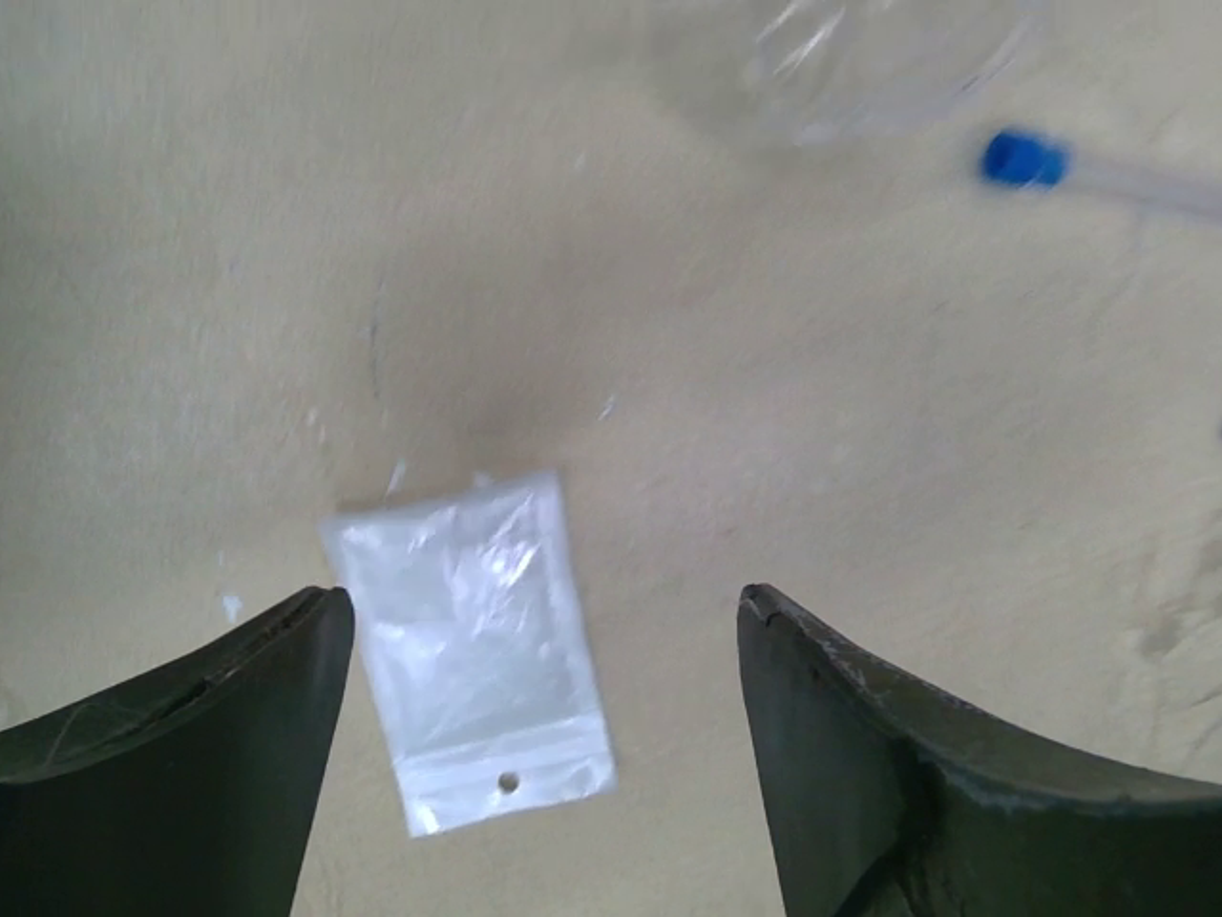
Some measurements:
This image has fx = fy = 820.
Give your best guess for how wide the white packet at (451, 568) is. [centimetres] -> 5.7
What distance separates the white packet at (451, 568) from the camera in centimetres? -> 21.1
